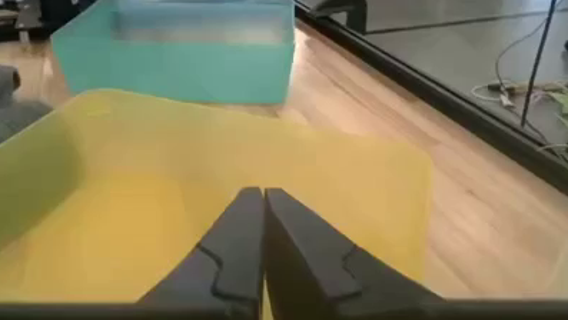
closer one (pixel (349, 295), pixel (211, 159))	pixel (349, 295)
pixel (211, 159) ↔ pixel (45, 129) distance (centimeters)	11.5
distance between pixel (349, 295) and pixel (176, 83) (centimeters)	43.1
